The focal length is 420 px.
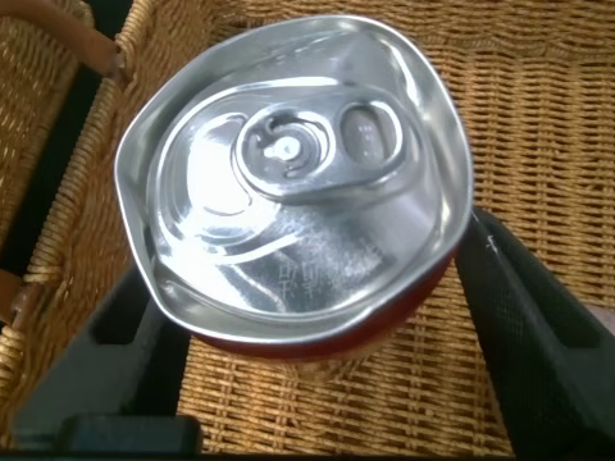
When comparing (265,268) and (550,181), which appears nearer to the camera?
(265,268)

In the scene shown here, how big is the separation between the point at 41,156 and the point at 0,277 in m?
0.13

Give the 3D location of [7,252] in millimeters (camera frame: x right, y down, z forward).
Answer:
(-167, 13, 226)

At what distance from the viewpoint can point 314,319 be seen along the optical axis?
0.08 m

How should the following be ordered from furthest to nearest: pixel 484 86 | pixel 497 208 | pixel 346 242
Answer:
pixel 484 86, pixel 497 208, pixel 346 242

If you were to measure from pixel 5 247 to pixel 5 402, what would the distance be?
121 millimetres

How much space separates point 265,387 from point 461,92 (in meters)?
0.19

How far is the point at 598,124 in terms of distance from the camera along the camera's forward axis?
23.0 centimetres

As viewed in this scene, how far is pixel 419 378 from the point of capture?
192 mm

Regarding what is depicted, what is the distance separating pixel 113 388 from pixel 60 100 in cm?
24.6

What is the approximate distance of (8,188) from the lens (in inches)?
8.92

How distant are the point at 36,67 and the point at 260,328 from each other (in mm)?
245

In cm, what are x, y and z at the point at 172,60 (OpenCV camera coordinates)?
(-7.2, -9.0, 22.0)

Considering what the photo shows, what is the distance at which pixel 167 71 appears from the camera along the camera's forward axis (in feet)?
0.71

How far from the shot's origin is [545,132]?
0.753 ft

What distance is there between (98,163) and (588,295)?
9.15 inches

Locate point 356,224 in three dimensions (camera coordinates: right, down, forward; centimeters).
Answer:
(0.9, -0.1, 7.9)

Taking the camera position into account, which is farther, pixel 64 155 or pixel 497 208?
pixel 64 155

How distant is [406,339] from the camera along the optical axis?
198 mm

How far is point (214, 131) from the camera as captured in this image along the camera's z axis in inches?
3.50

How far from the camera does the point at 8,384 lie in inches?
5.46

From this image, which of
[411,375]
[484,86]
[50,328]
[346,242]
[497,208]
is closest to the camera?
[346,242]
